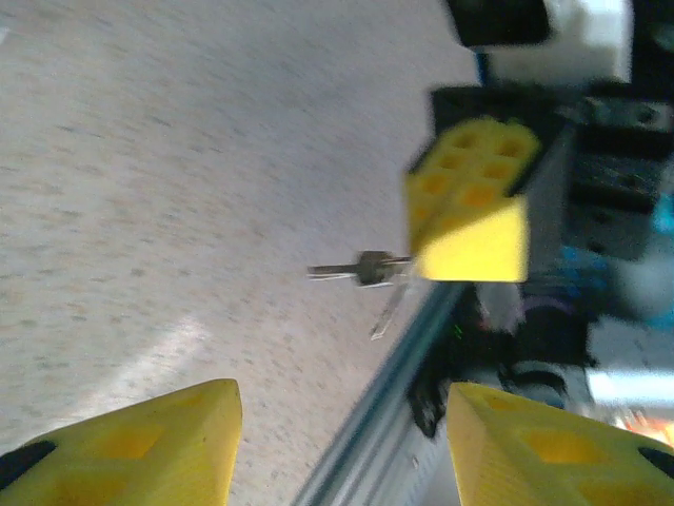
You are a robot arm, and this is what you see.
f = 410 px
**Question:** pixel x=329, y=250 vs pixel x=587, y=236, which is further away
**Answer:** Pixel x=329, y=250.

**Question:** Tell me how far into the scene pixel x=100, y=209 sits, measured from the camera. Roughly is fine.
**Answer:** 0.18 meters.

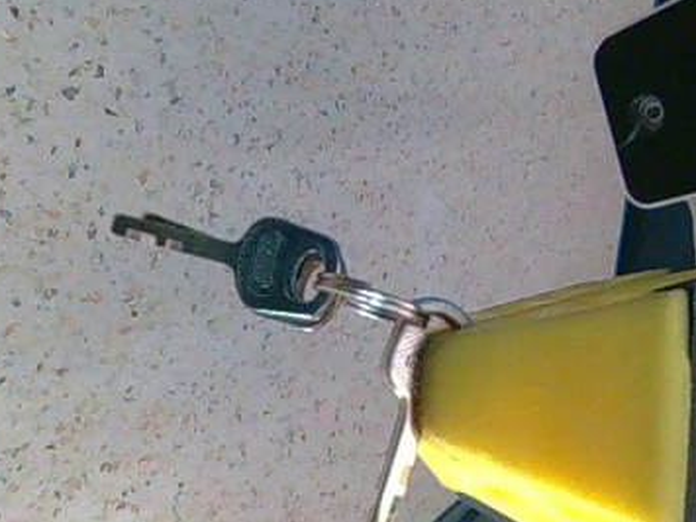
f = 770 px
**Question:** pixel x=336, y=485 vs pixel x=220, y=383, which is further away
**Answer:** Pixel x=336, y=485.

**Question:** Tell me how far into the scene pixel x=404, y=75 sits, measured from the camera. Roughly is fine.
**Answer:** 0.30 meters.

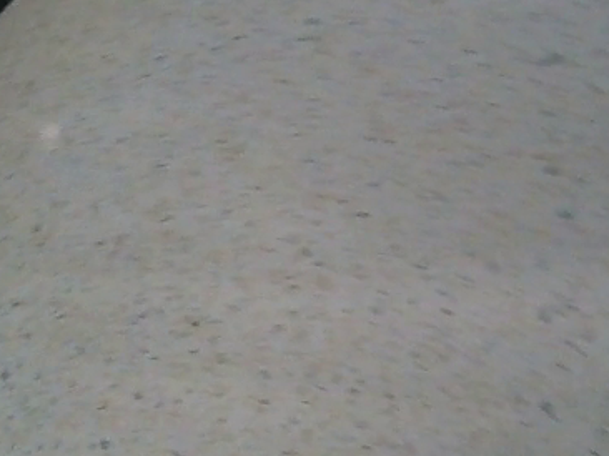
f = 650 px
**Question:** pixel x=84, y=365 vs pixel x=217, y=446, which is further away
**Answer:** Pixel x=84, y=365.

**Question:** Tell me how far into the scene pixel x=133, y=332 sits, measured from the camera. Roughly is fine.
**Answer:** 0.30 meters.

